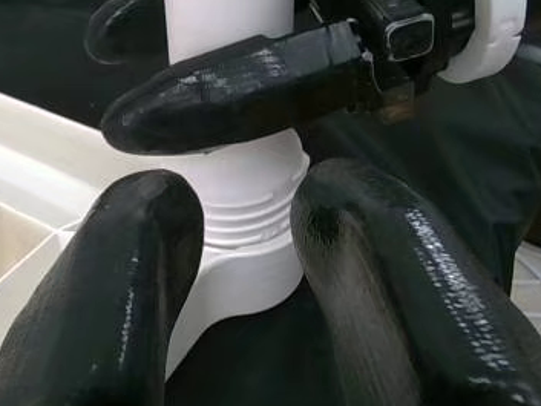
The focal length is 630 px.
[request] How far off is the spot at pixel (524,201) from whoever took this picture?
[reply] approx. 292 mm
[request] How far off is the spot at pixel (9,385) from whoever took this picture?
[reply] approx. 61 mm
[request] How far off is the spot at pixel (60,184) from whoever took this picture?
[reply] approx. 259 mm
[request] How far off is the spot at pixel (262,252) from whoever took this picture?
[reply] approx. 205 mm
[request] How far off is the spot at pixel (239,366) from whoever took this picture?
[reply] approx. 215 mm
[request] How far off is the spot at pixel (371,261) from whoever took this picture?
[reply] approx. 73 mm
